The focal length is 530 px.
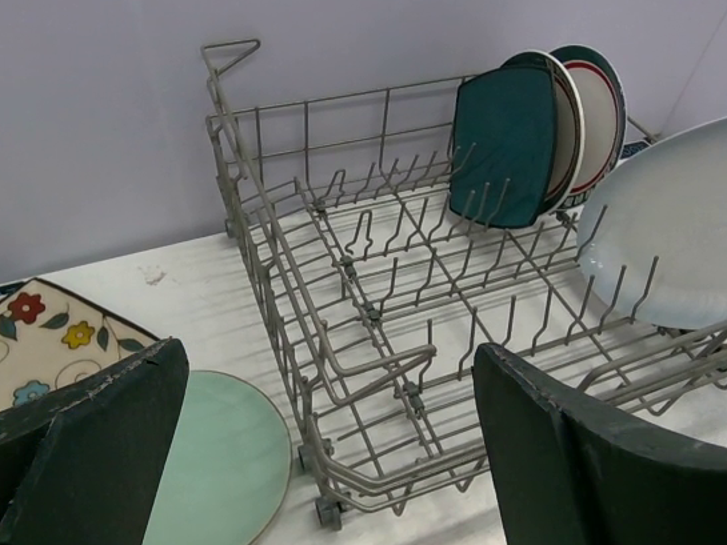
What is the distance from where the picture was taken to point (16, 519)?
7.3 centimetres

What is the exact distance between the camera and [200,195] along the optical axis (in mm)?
661

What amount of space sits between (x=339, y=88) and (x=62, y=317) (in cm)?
42.2

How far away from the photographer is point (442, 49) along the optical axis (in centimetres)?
66.2

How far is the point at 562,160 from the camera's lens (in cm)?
58.1

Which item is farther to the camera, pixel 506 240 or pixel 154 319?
pixel 506 240

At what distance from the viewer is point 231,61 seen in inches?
22.29

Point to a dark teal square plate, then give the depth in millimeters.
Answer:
(503,144), 632 millimeters

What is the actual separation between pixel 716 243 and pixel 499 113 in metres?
0.27

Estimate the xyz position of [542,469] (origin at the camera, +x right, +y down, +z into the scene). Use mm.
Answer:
(33, 36, 96)

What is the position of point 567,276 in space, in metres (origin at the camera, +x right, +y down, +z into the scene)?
(0.258, 0.006, 0.671)

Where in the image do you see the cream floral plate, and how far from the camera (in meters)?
(23, 349), 0.553 meters

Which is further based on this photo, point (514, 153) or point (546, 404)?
point (514, 153)

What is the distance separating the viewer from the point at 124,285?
0.63 meters

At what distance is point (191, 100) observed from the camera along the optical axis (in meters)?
0.57

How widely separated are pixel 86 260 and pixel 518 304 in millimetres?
546

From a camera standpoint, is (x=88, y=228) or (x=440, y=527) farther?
(x=88, y=228)

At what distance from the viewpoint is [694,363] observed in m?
0.41

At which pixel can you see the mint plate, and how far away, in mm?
(211, 481), 470 mm

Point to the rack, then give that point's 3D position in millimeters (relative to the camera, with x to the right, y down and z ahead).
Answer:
(463, 304), at (120, 39, 634)

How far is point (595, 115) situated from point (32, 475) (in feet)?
2.14
